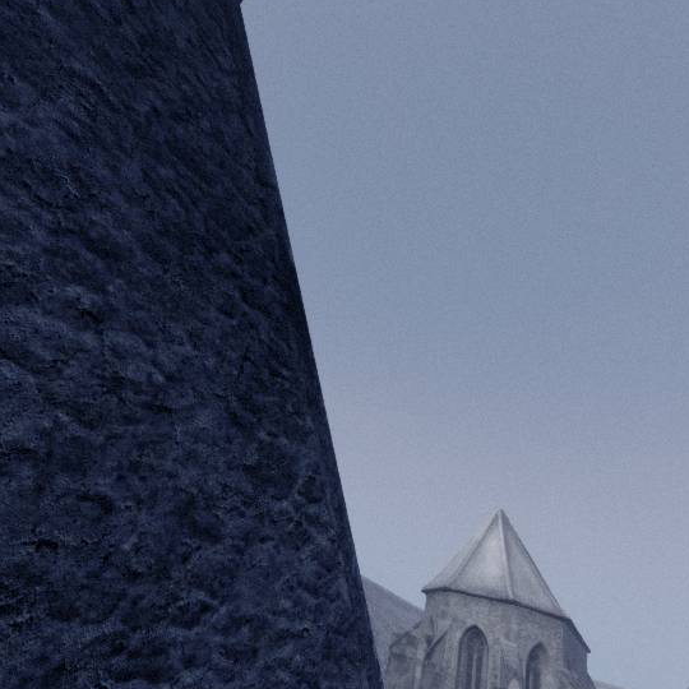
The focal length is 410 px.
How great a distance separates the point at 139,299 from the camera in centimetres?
231

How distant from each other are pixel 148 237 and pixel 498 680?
20.1 metres

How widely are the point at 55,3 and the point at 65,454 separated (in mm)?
2259

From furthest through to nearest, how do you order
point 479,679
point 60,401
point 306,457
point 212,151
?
point 479,679
point 306,457
point 212,151
point 60,401

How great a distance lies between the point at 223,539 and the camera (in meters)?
2.50

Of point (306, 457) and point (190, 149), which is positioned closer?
point (190, 149)

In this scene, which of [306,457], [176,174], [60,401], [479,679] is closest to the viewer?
[60,401]

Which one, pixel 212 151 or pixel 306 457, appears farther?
pixel 306 457

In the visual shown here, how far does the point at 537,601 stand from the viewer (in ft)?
56.1

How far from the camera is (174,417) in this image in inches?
93.1

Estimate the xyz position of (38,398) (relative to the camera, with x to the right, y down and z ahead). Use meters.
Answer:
(-1.35, 0.24, 1.88)

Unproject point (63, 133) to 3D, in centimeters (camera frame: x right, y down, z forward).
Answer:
(-139, -104, 212)

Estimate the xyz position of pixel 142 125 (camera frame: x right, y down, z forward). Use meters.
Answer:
(-1.17, -1.27, 2.47)

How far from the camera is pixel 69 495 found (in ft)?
6.28

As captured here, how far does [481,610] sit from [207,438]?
1923 centimetres

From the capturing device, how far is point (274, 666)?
2662 millimetres

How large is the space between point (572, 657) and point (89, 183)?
2496 cm

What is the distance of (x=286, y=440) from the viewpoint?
303cm

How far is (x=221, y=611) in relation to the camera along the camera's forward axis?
95.2 inches

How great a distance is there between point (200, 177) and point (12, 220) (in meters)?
1.14

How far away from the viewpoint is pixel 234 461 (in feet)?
8.66

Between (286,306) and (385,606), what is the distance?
38.3 meters

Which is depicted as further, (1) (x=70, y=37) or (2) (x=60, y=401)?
(1) (x=70, y=37)
